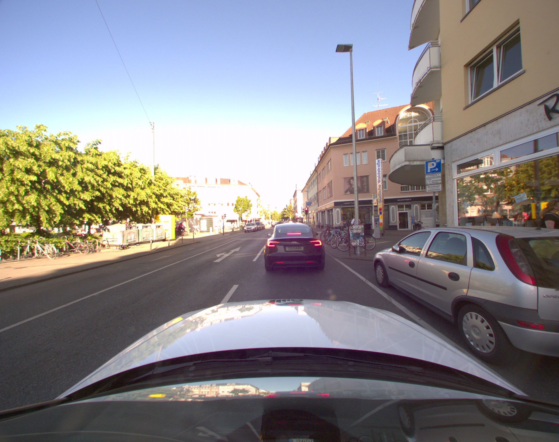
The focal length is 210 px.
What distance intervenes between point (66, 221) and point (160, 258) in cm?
652

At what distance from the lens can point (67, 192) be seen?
12009 millimetres

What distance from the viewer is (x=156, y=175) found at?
1983cm

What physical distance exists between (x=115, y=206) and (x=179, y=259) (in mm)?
9413

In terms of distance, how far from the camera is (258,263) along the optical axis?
301 inches

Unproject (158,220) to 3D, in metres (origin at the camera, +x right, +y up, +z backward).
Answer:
(-11.65, -0.05, -19.50)

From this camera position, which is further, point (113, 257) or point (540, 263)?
point (113, 257)

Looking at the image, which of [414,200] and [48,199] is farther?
[414,200]

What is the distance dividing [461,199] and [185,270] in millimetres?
10535

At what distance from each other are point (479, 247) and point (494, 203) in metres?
8.31

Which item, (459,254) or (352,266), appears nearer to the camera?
(459,254)

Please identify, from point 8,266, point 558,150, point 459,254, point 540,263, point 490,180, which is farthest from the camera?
point 8,266

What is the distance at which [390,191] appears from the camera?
2503 cm

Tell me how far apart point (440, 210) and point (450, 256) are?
9.78 m

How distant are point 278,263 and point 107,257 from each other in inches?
403

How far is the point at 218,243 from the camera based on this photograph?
1624 centimetres

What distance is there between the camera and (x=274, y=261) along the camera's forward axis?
231 inches

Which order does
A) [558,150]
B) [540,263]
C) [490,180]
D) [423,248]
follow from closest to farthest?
[540,263]
[423,248]
[558,150]
[490,180]

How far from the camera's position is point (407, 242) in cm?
395

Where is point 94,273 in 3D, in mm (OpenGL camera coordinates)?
(-6636, -1864, -7351)

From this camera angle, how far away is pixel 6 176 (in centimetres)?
969

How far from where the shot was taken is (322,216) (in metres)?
37.3

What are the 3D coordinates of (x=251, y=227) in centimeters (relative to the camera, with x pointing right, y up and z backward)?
(-527, -123, -3470)
